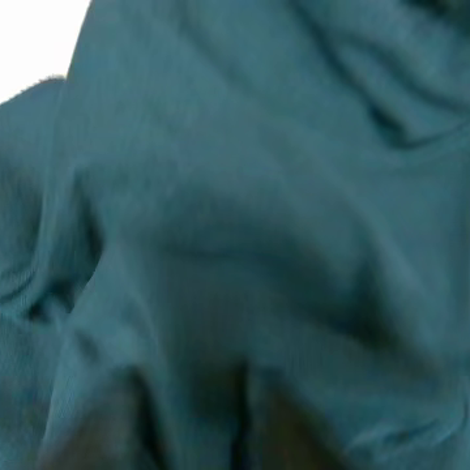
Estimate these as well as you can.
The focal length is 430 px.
The gripper's remaining advance to be level with the black garment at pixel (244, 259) is eight centimetres.
The off-center distance of the black garment from the gripper centerline is two centimetres right.
